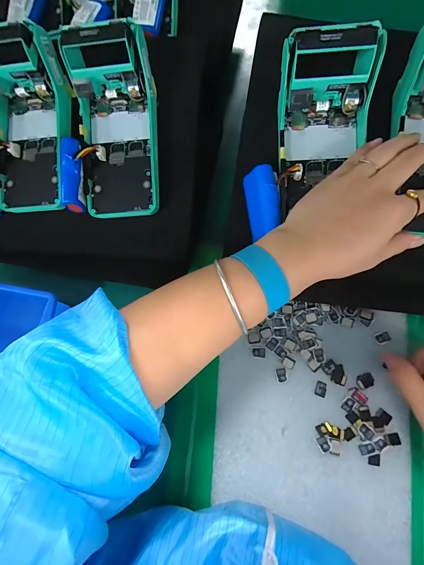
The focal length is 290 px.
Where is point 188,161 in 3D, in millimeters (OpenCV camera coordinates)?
(-25, -134, 315)

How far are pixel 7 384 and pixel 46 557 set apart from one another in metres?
0.085

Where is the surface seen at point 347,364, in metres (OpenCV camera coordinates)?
(0.144, 0.087, 0.304)

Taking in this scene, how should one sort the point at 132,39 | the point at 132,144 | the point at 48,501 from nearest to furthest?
the point at 48,501, the point at 132,39, the point at 132,144

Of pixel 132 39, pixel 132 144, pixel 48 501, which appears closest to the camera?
pixel 48 501

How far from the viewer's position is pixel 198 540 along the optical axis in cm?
18.7

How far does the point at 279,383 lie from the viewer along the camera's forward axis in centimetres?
30.5

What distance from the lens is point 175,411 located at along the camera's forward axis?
314 millimetres

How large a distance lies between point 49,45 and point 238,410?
41.7 cm

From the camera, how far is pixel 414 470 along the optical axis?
274 mm

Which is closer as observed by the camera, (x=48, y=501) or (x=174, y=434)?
(x=48, y=501)

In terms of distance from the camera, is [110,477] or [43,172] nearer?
[110,477]

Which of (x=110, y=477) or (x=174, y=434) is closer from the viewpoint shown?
(x=110, y=477)

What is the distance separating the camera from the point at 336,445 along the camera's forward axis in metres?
0.283

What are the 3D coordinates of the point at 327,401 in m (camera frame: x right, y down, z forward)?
(0.120, 0.123, 0.296)

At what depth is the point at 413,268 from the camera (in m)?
0.294

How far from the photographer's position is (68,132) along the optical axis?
0.310 m

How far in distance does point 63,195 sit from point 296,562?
350mm

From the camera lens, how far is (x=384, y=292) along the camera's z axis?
0.309 metres

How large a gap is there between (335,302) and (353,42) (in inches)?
9.09

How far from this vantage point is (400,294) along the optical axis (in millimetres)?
309

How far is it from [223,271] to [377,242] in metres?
0.122

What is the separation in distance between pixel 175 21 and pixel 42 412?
0.456 metres
